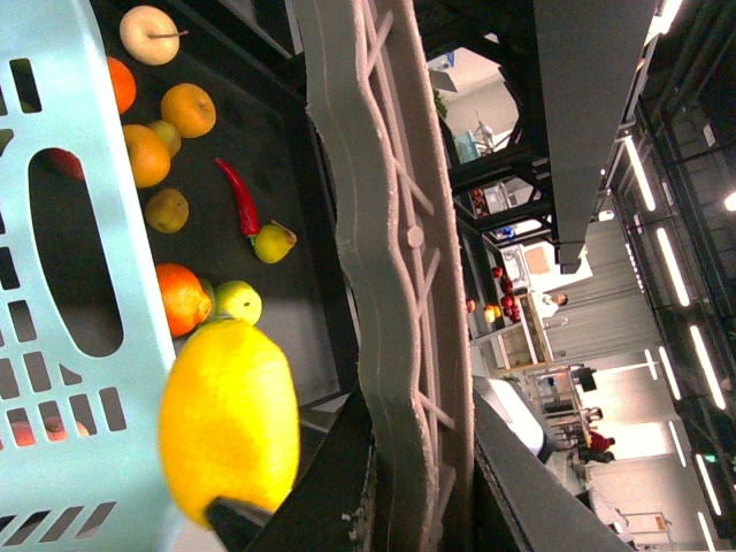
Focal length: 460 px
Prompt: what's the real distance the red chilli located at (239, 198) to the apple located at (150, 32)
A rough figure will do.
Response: Approximately 0.28 m

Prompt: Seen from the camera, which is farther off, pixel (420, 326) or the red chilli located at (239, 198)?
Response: The red chilli located at (239, 198)

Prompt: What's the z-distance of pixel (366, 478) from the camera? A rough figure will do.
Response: Approximately 0.06 m

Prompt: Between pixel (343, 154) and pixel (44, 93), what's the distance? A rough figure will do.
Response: Approximately 0.21 m

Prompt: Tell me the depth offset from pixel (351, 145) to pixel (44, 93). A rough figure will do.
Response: Approximately 0.14 m

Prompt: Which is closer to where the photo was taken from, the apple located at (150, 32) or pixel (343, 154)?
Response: Pixel (343, 154)

